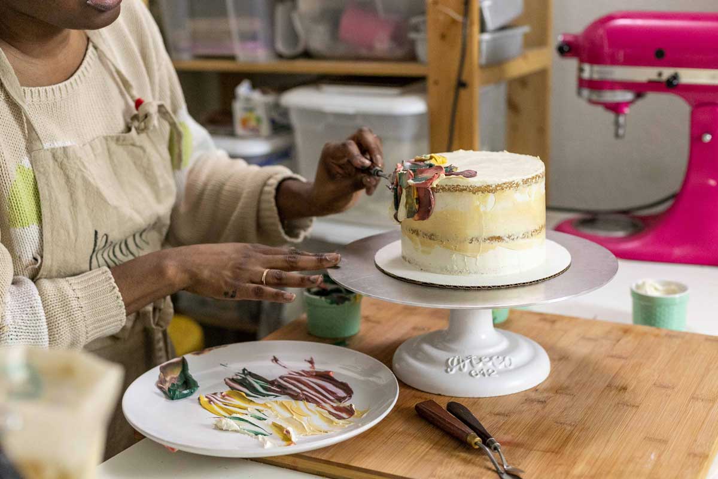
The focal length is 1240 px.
narrower than 0.27 m, the layer cake? Answer yes or no.
Answer:
yes
I'd like the real length of the white ceramic plate at (258, 360), please. (Unit: metres) No need to be exact. Digits only.
Answer:
0.3
Which has the lower depth value, the white plastic lid at (355, 101) or the white pedestal cake stand?
Answer:
white pedestal cake stand
